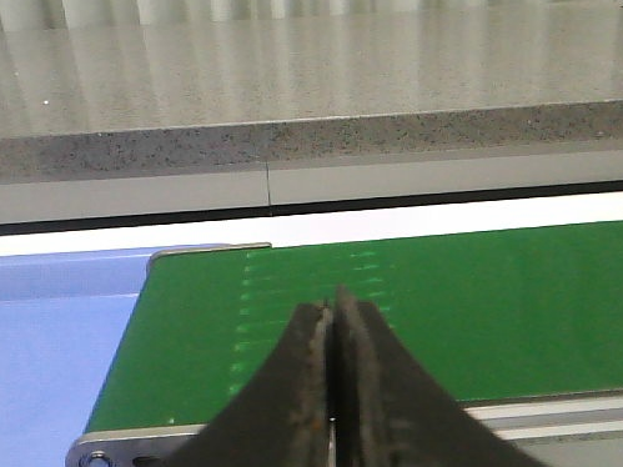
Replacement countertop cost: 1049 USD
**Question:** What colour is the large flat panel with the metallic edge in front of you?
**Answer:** Green

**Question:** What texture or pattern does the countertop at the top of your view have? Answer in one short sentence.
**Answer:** It has a fine speckled, stone-like pattern.

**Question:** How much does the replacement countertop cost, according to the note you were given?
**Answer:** 1049 USD

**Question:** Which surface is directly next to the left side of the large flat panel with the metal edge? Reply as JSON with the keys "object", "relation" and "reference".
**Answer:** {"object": "blue surface", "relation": "next to", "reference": "green panel"}

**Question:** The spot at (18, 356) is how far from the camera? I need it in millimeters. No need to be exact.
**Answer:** 427 mm

